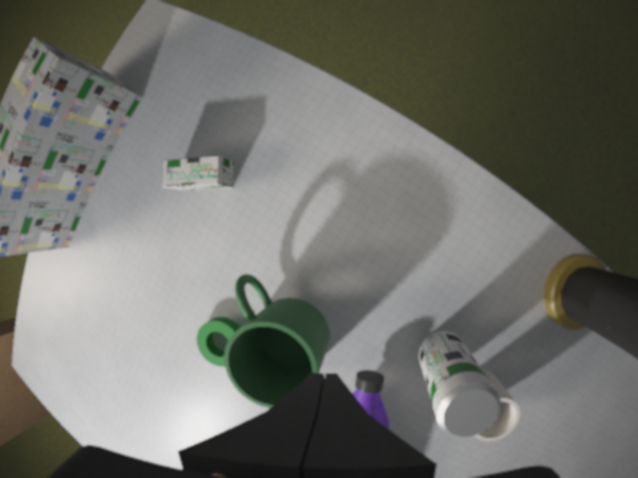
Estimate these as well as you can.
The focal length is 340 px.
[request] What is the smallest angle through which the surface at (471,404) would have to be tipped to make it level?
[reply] Approximately 0°.
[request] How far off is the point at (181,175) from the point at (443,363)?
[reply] Approximately 32 cm.
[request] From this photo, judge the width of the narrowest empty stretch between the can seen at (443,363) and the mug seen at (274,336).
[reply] Approximately 10 cm.
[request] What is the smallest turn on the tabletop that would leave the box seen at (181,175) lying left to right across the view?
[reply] Approximately 0°.
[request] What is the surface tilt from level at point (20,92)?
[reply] Approximately 0°.
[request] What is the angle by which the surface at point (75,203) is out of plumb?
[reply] Approximately 0°.
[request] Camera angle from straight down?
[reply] Approximately 10°.
